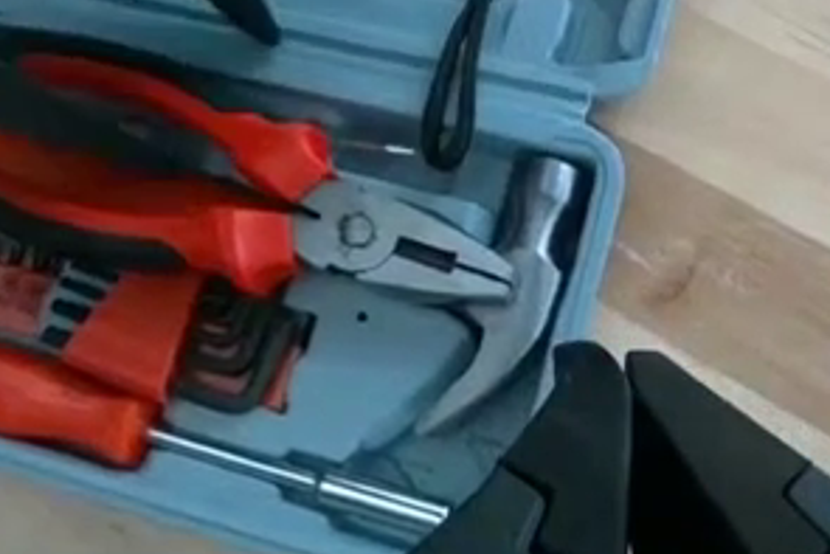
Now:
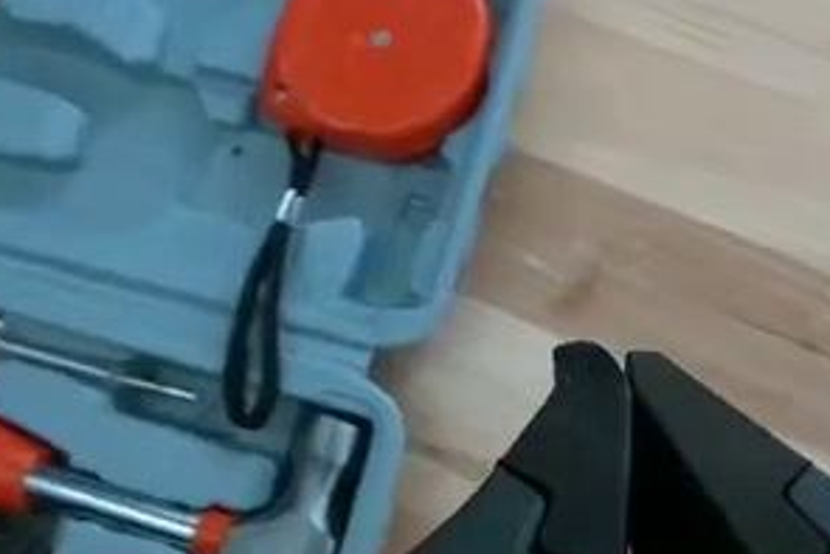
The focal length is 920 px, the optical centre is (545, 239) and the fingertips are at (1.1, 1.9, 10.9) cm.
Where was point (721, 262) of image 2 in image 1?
[819, 277]
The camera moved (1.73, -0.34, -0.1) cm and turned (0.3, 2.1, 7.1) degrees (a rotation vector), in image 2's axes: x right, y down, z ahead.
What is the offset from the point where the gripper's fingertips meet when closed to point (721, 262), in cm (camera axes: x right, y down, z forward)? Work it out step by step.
Match in image 1: (819, 277)
Lens distortion: small
With the camera's turn undone = (819, 277) rotated by (-0.3, -2.1, -7.1) degrees = (786, 250)
Shift in x = 786 - 721 = 65 px
Pixels from centre = 786 - 545 = 241 px
Depth = (focal length × move right - pixels from centre × move ahead) / shift = (920 × 1.73 - 241 × (-0.1)) / 65 = (1591.6 - (-24.1)) / 65 = 1615.7 / 65 = 24.9 cm
Right of the camera = (x - centre x) × depth / focal length = (721 - 545) × 24.9 / 920 = 4.8 cm
Down from the camera = (y - centre y) × depth / focal length = (262 - 239) × 24.9 / 920 = 0.6 cm
Offset = (right, down, depth) - fingertips = (4.8, 0.6, 24.9) - (1.1, 1.9, 10.9) = (3.7, -1.3, 14.0) cm
Between the fingers? no
